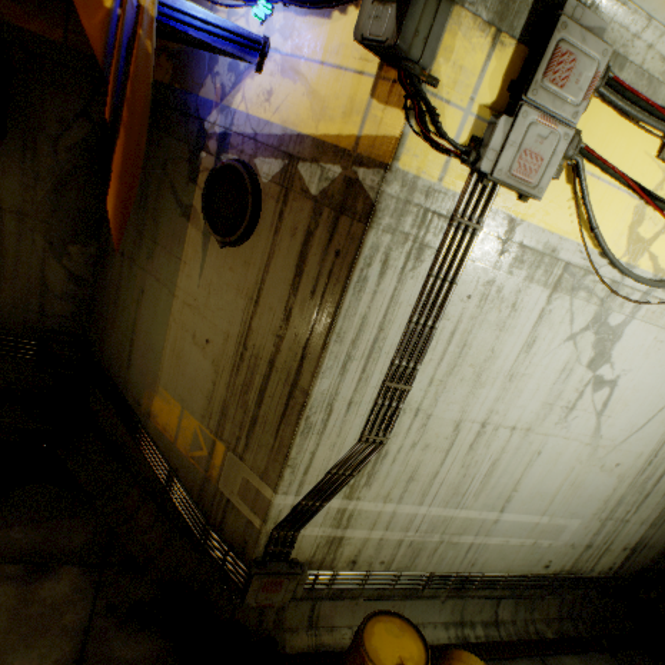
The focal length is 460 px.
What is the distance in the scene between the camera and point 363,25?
3.37 meters

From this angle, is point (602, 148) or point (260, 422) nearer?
point (602, 148)

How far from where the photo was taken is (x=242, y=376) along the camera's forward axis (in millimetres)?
4915

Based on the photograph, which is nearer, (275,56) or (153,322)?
(275,56)

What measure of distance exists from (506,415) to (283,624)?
371 cm

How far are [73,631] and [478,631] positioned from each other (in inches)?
206

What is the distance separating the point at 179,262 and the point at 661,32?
493cm

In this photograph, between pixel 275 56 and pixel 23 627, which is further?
pixel 23 627

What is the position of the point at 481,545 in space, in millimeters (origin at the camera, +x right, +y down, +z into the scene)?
(2014, 2895, 5814)

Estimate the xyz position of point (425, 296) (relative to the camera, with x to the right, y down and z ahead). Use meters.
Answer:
(0.85, -0.30, 4.13)

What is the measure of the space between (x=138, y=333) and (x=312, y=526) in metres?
3.37

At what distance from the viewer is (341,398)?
4393 mm

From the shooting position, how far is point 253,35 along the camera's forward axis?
441 cm

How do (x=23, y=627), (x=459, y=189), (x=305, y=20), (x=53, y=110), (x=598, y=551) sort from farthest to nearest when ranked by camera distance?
(x=598, y=551), (x=53, y=110), (x=23, y=627), (x=305, y=20), (x=459, y=189)

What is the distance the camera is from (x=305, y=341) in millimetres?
4319

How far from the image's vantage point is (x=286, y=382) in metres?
4.50

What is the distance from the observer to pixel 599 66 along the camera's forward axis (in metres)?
3.52

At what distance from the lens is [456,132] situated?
367cm

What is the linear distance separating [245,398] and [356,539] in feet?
7.09

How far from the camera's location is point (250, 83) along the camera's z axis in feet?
15.1

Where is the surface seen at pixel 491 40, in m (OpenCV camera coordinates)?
(1.17, -2.09, 3.48)

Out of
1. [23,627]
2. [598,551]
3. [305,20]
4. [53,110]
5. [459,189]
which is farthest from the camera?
[598,551]

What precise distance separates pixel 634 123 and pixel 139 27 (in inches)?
166
